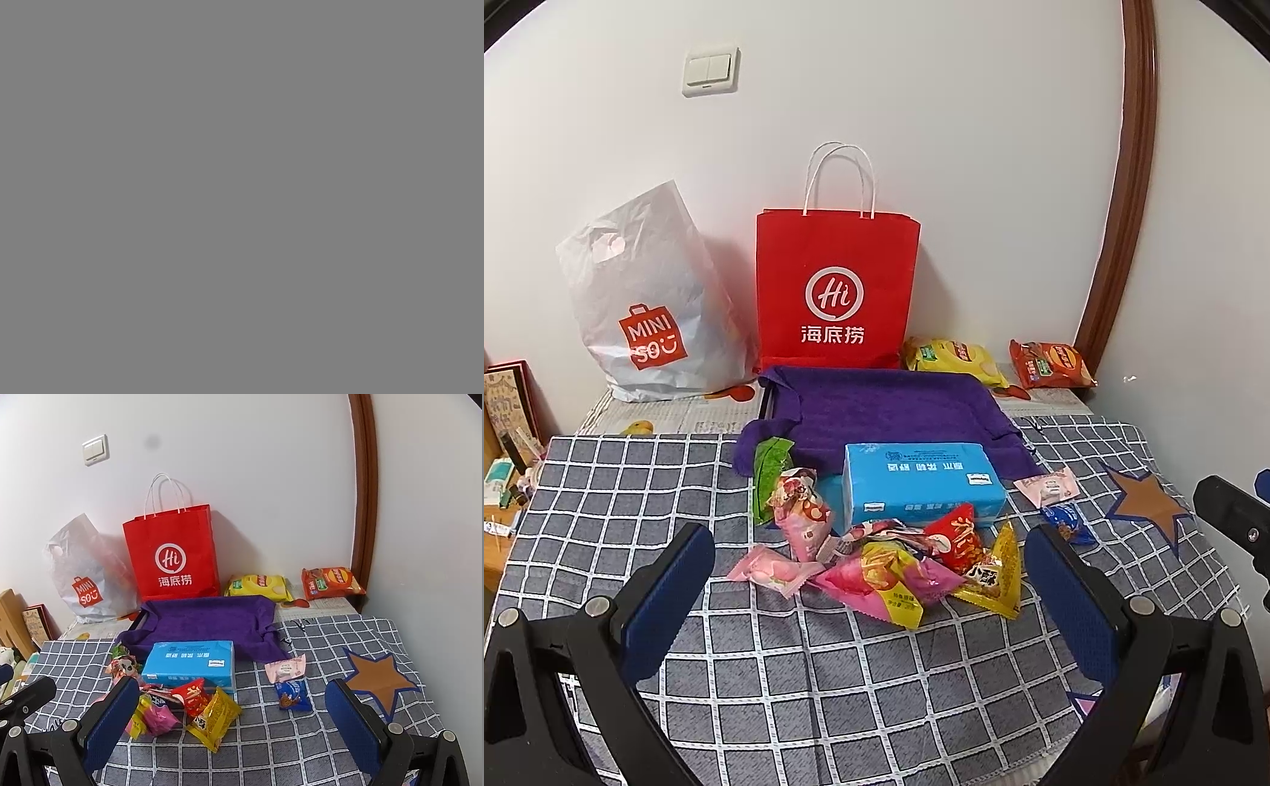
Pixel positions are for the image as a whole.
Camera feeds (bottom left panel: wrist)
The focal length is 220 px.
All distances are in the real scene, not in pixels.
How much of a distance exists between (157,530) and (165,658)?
329mm

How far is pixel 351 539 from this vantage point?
0.68 metres

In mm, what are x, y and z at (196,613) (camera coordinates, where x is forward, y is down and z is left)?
(595, 62, 119)

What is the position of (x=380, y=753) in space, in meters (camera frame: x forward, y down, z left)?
(0.050, 0.053, -0.049)

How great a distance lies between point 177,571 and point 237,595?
17.8cm

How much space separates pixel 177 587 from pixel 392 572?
0.62m

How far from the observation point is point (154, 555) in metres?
0.56

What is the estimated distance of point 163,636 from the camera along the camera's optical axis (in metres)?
0.51

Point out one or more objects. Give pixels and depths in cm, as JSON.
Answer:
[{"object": "blue packet", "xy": [292, 695], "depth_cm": 33.1}, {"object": "brown star", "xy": [378, 680], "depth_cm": 33.7}, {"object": "pink packet", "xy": [286, 668], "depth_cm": 37.4}]

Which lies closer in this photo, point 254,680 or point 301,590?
point 254,680

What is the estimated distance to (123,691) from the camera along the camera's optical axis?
0.08 m

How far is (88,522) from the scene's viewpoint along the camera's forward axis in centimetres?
50.1

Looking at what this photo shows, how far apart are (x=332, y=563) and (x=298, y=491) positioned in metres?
0.27

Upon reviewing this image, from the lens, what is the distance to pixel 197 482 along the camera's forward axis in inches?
22.80

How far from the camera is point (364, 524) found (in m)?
0.62

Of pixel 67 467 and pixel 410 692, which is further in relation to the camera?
pixel 67 467

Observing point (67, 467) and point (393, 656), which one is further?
point (67, 467)

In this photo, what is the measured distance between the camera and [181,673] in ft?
1.10
